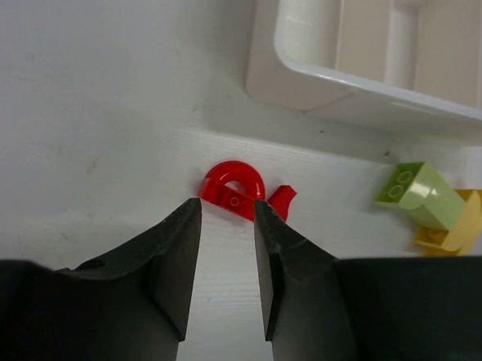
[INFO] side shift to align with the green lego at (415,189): 147 millimetres right
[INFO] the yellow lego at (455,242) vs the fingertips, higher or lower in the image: lower
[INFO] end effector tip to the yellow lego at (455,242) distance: 229 millimetres
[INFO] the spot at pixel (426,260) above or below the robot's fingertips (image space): below
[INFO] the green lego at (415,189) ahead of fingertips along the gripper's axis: 70 millimetres
